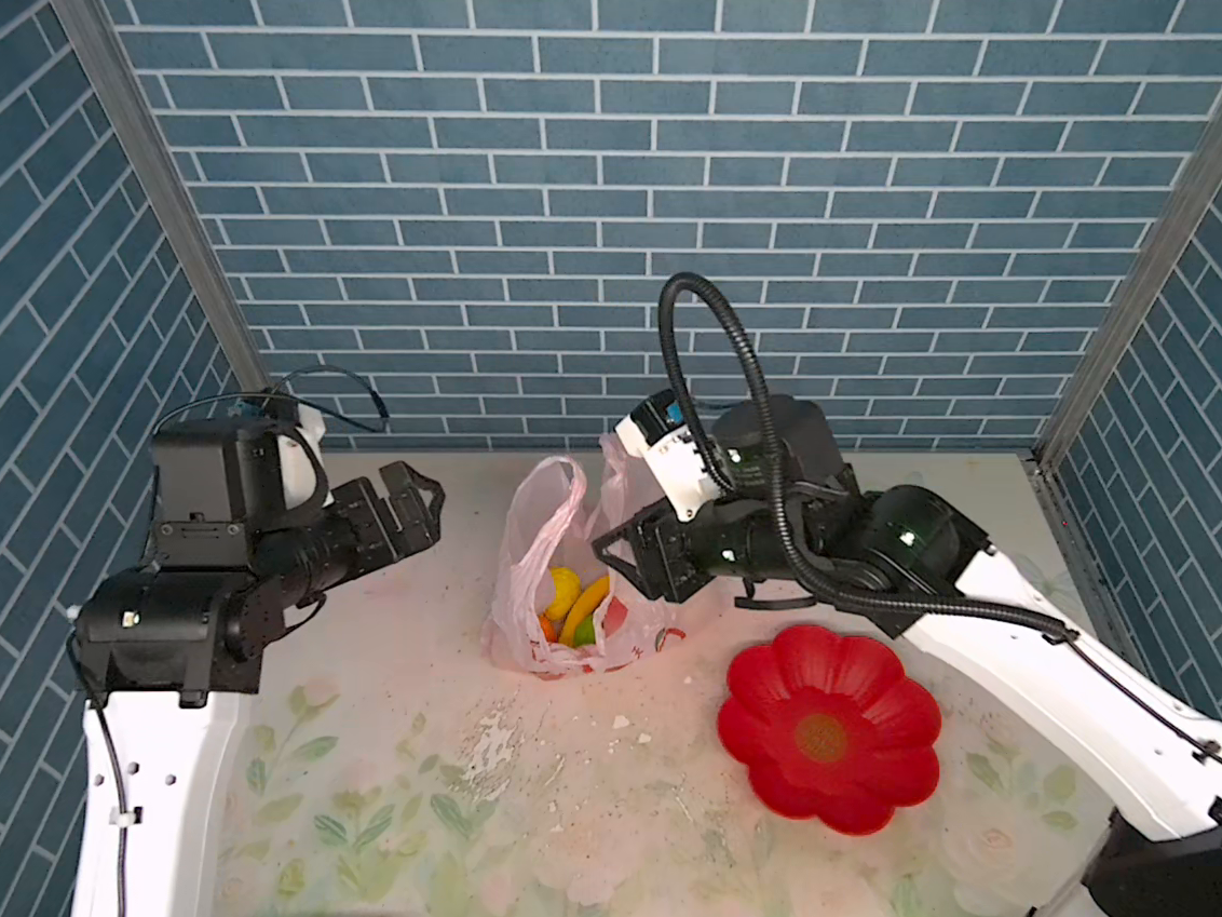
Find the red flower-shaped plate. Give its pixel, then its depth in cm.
(830, 728), 94.7 cm
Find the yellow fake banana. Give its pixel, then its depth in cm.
(566, 603), 101.1 cm
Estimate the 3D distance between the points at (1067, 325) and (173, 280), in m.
1.165
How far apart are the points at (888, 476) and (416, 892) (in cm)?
85.5
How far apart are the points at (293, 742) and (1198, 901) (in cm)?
87.2
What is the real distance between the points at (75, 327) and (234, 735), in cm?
59.6
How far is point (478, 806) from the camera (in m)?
0.887
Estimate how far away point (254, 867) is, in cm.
85.1
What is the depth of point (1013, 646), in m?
0.446
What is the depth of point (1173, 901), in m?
0.445
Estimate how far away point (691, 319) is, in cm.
108.2
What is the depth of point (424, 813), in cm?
88.1
